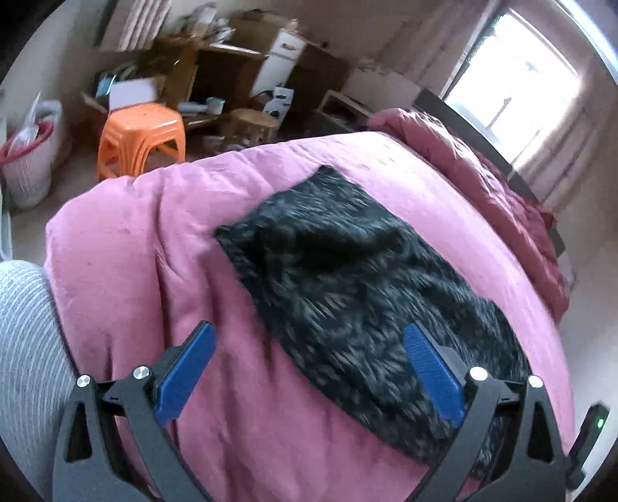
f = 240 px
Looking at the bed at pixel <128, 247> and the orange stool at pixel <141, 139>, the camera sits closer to the bed.
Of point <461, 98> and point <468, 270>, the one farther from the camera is point <461, 98>.
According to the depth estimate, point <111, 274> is 0.10 meters from the camera.
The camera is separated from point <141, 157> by 0.57 meters.
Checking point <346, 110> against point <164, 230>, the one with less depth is point <164, 230>.
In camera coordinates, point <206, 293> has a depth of 0.13 meters.
